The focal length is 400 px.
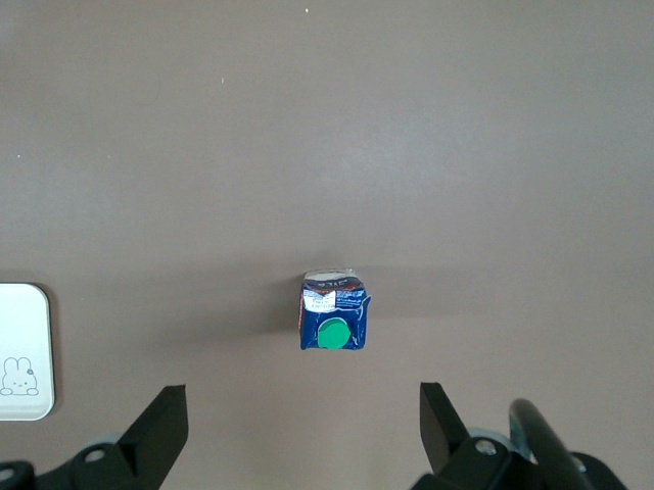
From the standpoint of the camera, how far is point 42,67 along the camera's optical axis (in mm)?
574

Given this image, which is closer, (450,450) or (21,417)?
(450,450)

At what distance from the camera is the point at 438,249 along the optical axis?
23.73 inches

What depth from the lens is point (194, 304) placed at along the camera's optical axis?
2.014ft

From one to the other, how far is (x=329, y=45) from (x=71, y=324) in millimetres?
583

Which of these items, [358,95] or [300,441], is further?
[300,441]

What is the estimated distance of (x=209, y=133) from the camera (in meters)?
0.584

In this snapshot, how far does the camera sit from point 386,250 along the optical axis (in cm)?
60.3

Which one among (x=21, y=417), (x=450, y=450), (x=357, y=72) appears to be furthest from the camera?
(x=21, y=417)

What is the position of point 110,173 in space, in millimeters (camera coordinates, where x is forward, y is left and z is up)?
(591, 329, 111)

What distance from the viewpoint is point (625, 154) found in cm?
58.5

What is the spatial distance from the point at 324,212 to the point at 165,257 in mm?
254

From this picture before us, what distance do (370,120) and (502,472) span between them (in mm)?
542

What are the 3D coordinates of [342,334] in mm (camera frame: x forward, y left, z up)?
(407, -14, -90)

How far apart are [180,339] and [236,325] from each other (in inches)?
3.64

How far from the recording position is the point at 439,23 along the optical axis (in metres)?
0.565

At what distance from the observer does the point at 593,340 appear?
0.618m
